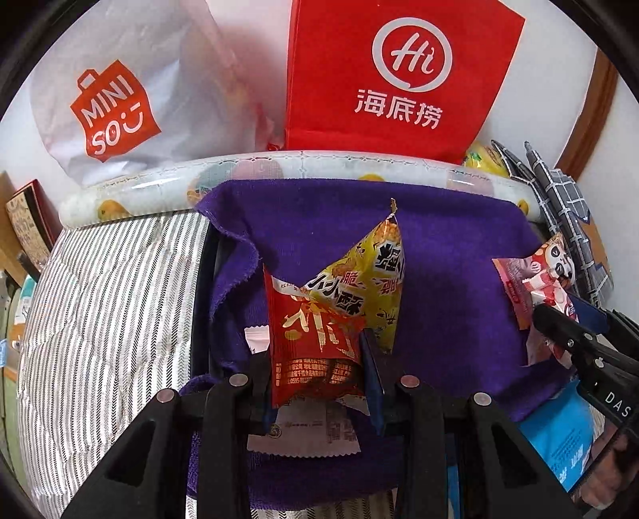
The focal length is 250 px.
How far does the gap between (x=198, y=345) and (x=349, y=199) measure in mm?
157

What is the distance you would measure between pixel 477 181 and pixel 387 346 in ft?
0.731

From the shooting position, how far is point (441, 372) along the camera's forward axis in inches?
5.58

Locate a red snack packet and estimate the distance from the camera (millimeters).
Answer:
(315, 339), 89 millimeters

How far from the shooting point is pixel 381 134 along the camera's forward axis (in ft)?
0.741

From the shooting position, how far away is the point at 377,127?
8.64 inches

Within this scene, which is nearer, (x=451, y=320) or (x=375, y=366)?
(x=375, y=366)

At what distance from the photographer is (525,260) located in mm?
171

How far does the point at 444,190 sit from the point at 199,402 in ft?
0.825

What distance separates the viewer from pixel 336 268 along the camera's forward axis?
14.6 cm

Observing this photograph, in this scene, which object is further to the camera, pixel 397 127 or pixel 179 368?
pixel 397 127

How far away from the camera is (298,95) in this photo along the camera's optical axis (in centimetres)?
18.6

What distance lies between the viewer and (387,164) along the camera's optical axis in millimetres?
204

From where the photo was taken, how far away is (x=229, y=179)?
0.174m

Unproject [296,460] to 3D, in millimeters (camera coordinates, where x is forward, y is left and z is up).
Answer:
(94, 13, -92)

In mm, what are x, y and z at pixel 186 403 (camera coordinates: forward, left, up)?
(66, 48, -45)

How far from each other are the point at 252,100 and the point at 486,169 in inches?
12.28
